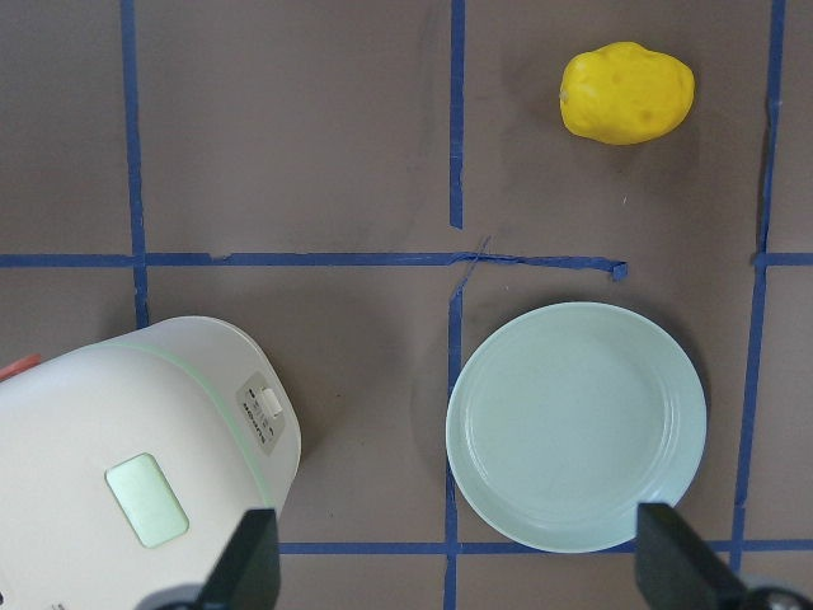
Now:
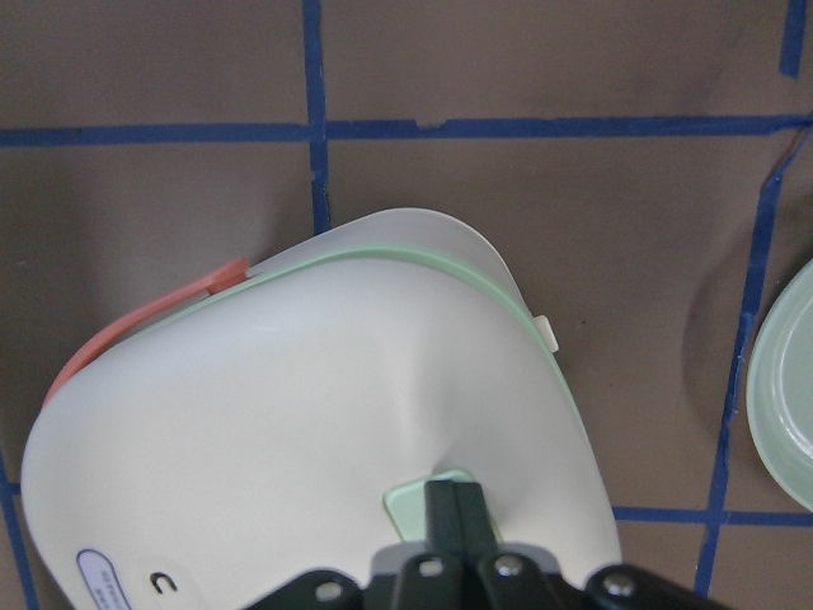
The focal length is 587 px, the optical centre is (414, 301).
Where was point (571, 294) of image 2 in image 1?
[327, 375]
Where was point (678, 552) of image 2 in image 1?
[428, 579]
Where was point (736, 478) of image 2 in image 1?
[462, 515]
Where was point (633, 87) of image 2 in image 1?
[356, 233]
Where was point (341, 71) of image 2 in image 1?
[156, 220]
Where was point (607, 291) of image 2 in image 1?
[353, 373]
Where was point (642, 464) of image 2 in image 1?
[392, 506]
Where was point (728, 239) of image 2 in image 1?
[432, 335]
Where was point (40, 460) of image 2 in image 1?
out of view
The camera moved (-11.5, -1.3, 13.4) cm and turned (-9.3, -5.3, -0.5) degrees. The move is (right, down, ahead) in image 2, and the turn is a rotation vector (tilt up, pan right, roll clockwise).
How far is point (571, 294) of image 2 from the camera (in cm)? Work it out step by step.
Match in image 1: (327, 375)
Lens distortion: small
Without the rotation = (327, 375) rotated by (9.3, 5.3, 0.5) degrees = (382, 279)
Shift in x = 382 - 571 = -189 px
Pixels from centre = 382 - 414 = -32 px
Depth = (focal length · move right - pixels from centre · move ahead) / shift = (587 · (-11.5) - (-32) · 13.4) / (-189) = (-6750.5 - (-428.8)) / (-189) = -6321.7 / (-189) = 33.4 cm
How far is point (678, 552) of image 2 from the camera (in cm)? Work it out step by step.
Match in image 1: (428, 579)
Lens distortion: small
Without the rotation = (428, 579) rotated by (9.3, 5.3, 0.5) degrees = (478, 471)
Shift in x = 478 - 678 = -200 px
Pixels from centre = 478 - 414 = 64 px
Depth = (focal length · move right - pixels from centre · move ahead) / shift = (587 · (-11.5) - 64 · 13.4) / (-200) = (-6750.5 - 857.6) / (-200) = -7608.1 / (-200) = 38.0 cm
